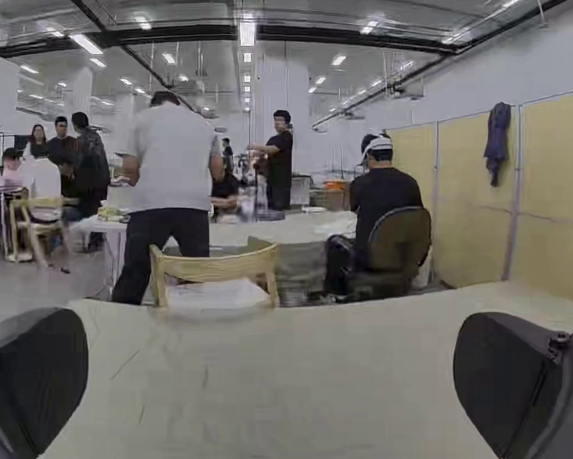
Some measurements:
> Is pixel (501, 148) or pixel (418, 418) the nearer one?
pixel (418, 418)
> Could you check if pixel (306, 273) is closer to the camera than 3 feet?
no
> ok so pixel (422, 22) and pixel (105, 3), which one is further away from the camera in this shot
pixel (422, 22)
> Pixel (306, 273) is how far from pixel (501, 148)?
5.2 feet
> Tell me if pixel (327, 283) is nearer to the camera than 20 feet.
yes
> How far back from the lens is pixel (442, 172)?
8.3 feet
